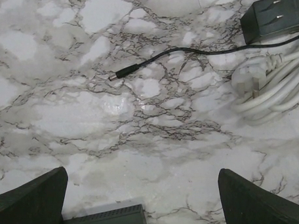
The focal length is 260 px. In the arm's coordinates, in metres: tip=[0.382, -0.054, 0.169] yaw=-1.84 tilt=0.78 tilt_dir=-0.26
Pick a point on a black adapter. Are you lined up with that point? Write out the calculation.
Black adapter: pixel (289, 11)
Going straight down, the gripper lands at: (149, 146)
Error right in the image ≈ 0.131 m
Error up in the image ≈ 0.132 m
Image right, in the arm's axes = (cos(yaw), sin(yaw)) = (cos(-1.84), sin(-1.84)) = (-0.266, -0.964)
Image up, in the arm's axes = (-sin(yaw), cos(yaw)) = (0.964, -0.266)
Move = error right · image right + error up · image up = 0.131 · (-0.266, -0.964) + 0.132 · (0.964, -0.266) = (0.092, -0.161) m
New position = tip + move = (0.382, -0.054) + (0.092, -0.161) = (0.474, -0.215) m
Length of the move = √(0.092² + (-0.161)²) = 0.185 m
Lined up (within 0.02 m)? 0.185 ≥ 0.02, so no
